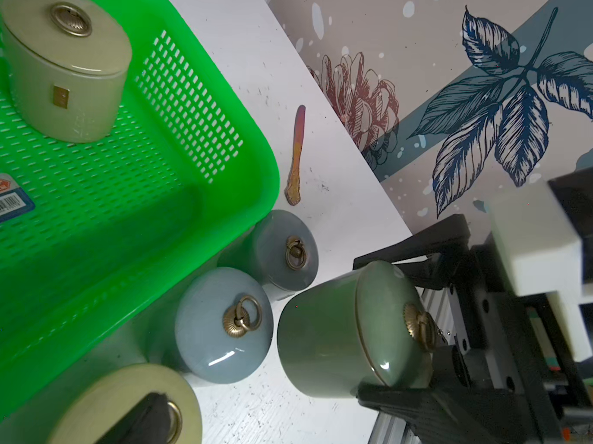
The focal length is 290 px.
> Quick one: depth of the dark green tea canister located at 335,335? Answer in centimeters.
17 cm
